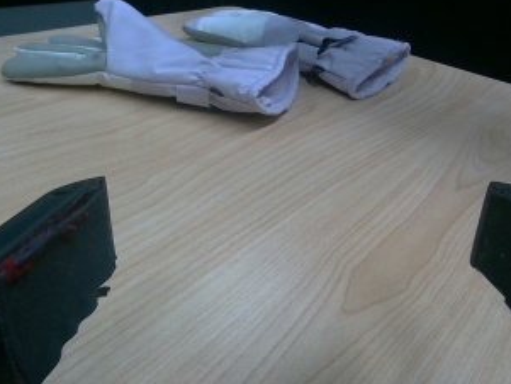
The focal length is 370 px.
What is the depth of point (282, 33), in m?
0.364
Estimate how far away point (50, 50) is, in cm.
31.2
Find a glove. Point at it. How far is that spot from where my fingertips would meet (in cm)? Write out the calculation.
Where the fingertips would meet: pixel (289, 204), depth: about 11.4 cm
Glove: pixel (357, 60), depth: about 32.7 cm
Ahead = object depth - fingertip depth = 32.7 - 11.4 = 21.3 cm
Right of the fingertips: about 7.9 cm
Down from the fingertips: about -11.4 cm
Total distance = sqrt(ahead^2 + right^2 + down^2) = sqrt(21.3^2 + 7.9^2 + (-11.4)^2) = 25.4 cm
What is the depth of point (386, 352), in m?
0.139
